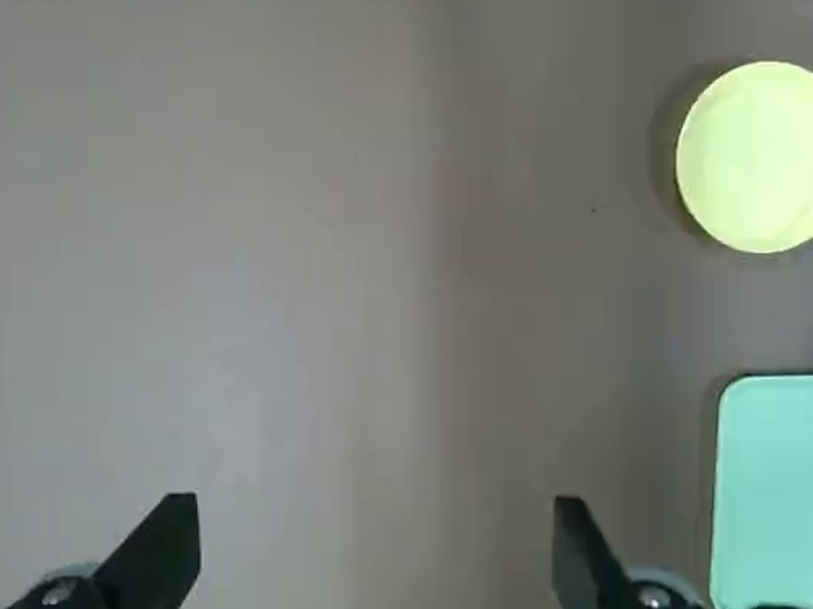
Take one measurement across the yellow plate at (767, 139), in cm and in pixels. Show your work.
True span ~ 18.6 cm
Edge pixels: (765, 62), (765, 252)
Span in pixels = 252 - 62 = 190 px
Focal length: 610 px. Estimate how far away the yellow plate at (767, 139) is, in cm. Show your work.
Depth = focal length * true span / span in pixels = 610 * 18.6 / 190 = 59.7 cm
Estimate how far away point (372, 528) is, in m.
0.616
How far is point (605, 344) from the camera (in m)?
0.615
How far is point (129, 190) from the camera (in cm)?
57.2
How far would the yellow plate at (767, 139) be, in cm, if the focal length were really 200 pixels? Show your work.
Depth = focal length * true span / span in pixels = 200 * 18.6 / 190 = 19.6 cm
